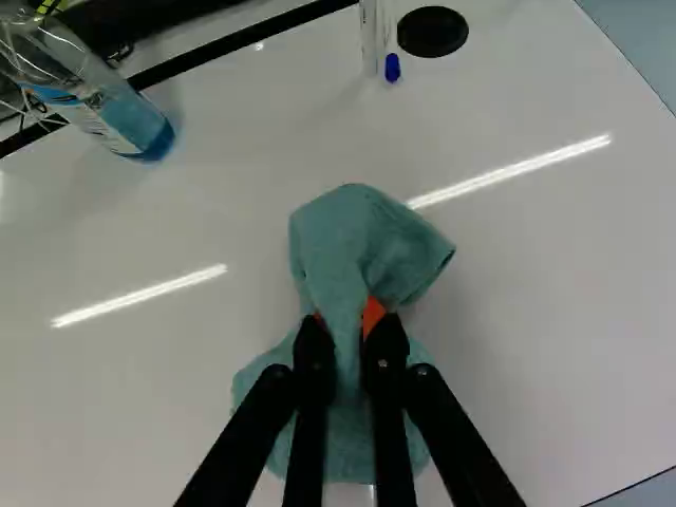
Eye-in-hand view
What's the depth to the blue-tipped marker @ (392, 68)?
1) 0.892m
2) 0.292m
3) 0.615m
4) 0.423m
2
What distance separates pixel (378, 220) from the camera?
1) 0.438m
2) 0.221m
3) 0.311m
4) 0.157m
4
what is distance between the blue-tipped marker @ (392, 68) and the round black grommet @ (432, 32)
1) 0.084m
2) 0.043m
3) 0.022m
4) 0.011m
1
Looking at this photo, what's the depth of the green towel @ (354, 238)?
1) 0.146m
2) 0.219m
1
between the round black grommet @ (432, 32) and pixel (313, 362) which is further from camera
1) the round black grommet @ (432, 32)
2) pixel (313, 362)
1
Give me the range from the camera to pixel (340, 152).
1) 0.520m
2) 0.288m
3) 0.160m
2
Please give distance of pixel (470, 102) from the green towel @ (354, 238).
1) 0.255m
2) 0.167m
1
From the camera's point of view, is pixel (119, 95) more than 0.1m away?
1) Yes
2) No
1
